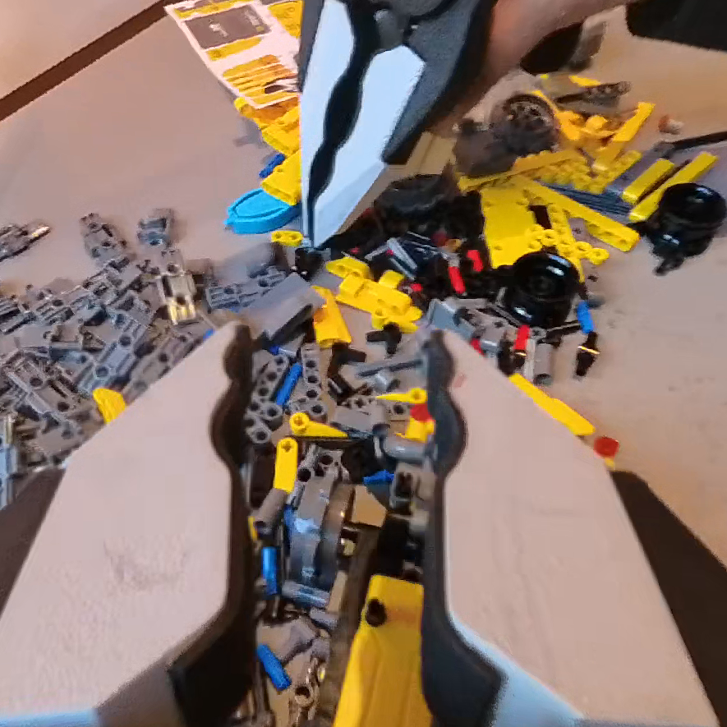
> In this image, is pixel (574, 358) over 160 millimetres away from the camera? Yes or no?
Yes
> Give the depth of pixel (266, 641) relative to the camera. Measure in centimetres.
I'd estimate 21.4 centimetres.
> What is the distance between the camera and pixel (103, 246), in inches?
I'd say 12.7 inches.
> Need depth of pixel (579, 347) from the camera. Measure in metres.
Approximately 0.288 metres.
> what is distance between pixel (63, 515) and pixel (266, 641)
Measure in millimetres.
I'd say 151 millimetres.
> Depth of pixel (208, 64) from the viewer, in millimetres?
Depth: 440 millimetres.
